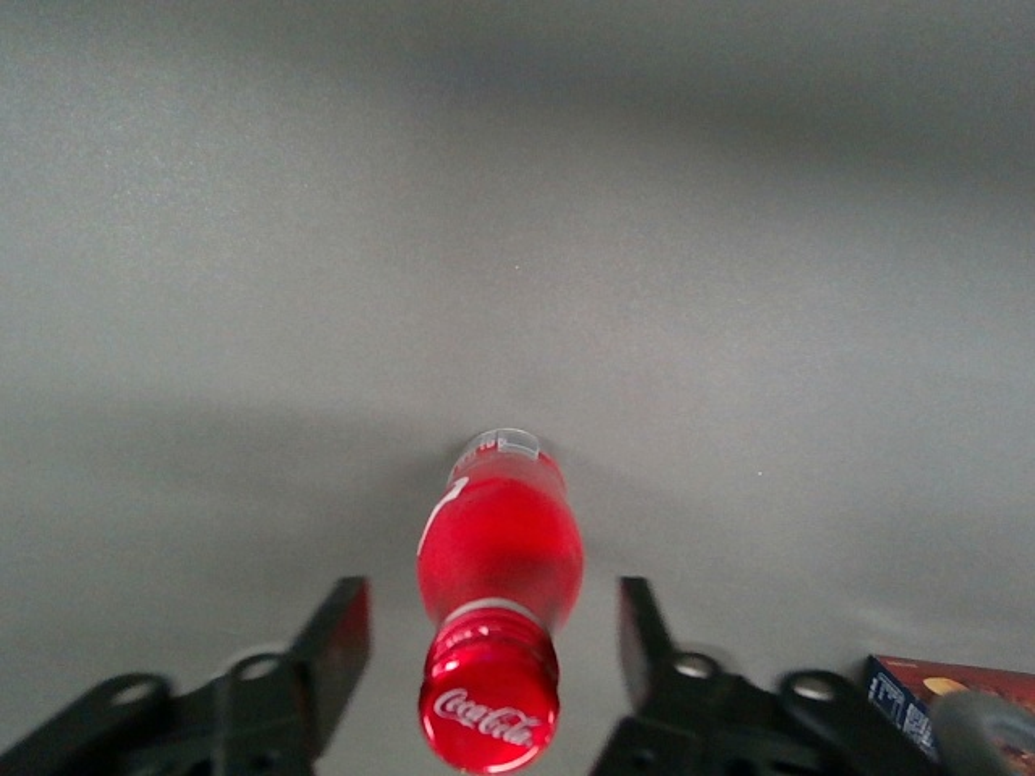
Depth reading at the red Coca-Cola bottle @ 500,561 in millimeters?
~166 millimeters

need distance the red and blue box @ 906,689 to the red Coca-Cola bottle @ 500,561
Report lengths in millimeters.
~239 millimeters

